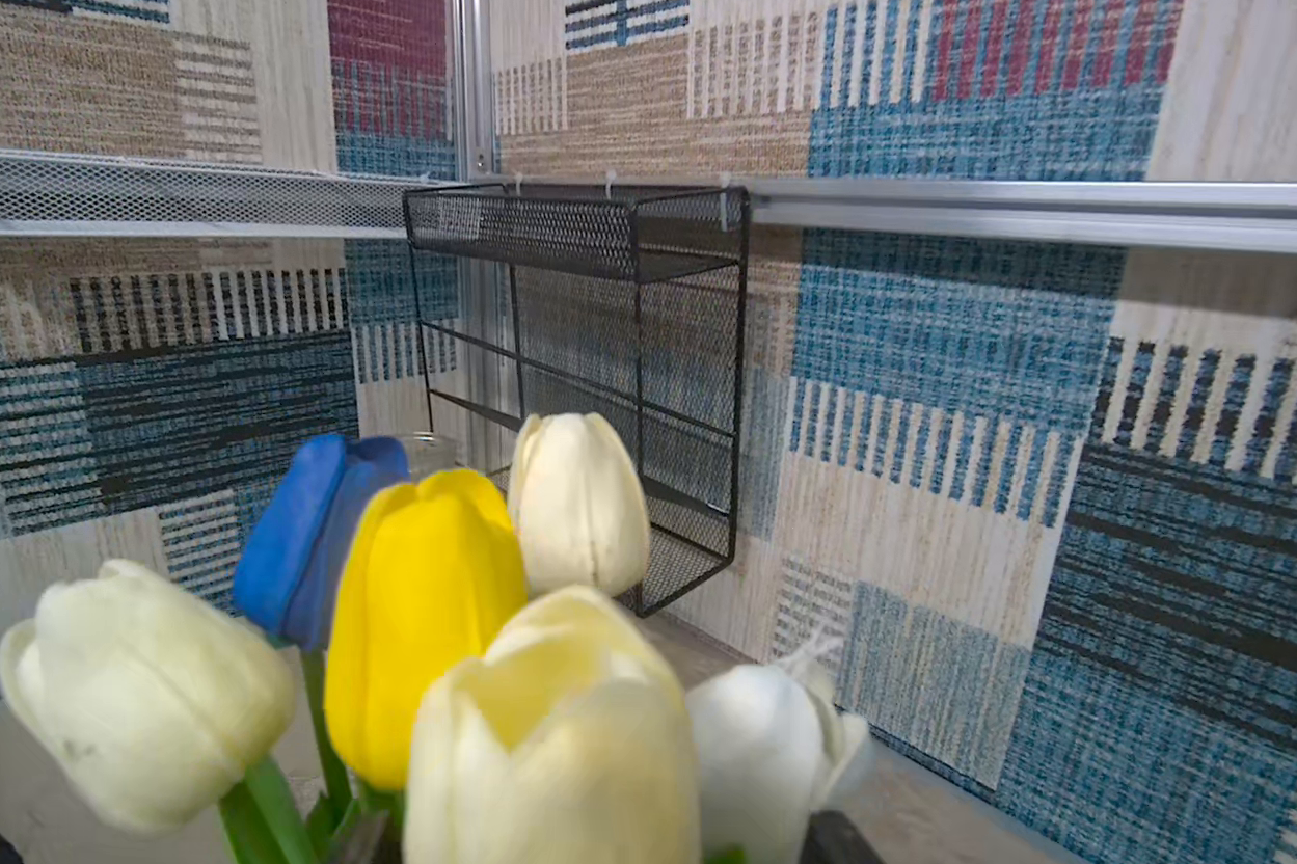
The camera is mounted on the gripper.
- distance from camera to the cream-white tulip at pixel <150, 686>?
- About 4 inches
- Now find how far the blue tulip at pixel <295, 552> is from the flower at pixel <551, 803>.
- About 4 inches
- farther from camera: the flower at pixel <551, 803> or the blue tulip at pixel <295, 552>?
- The blue tulip
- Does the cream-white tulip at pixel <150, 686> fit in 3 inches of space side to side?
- Yes
